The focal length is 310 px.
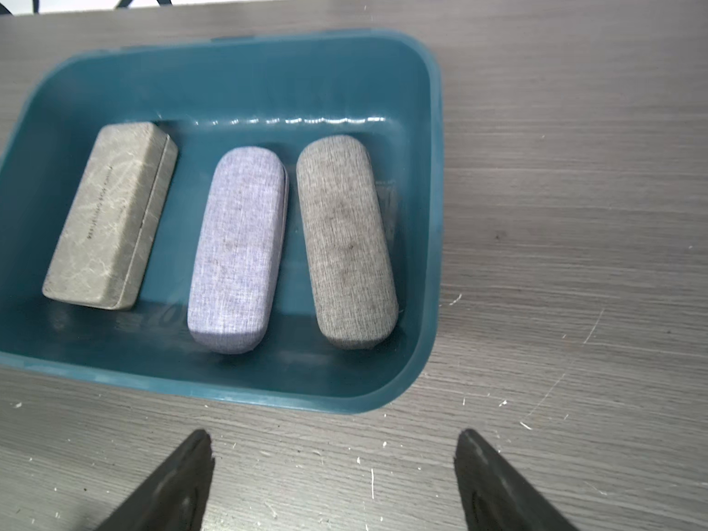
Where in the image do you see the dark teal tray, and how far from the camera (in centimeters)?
(248, 395), 16.6 centimeters

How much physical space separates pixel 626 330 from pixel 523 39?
9.99 inches

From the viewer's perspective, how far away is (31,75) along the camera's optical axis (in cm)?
40.7

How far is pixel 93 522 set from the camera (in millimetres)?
233

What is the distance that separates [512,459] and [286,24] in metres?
0.44

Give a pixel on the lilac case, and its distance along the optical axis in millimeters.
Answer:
(236, 249), 225 millimeters

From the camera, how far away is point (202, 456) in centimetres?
8.6

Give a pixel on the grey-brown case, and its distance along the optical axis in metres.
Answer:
(347,242), 0.212 metres

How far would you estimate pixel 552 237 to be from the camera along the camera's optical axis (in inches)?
9.45

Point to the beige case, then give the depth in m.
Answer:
[110, 217], 0.242 m

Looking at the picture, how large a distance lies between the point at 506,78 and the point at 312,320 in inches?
10.49

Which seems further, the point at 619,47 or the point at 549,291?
the point at 619,47

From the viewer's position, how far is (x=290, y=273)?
9.96 inches

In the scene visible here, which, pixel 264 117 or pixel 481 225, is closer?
pixel 481 225

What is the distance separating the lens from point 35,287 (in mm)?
249

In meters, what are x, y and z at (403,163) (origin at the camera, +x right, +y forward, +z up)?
(0.041, 0.262, 0.080)

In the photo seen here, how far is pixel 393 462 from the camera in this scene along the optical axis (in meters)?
0.21

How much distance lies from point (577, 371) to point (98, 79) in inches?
17.55

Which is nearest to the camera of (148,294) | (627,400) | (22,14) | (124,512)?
(124,512)

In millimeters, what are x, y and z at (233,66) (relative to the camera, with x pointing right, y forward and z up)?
(-101, 255, 155)

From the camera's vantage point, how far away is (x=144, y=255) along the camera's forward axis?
10.21 inches
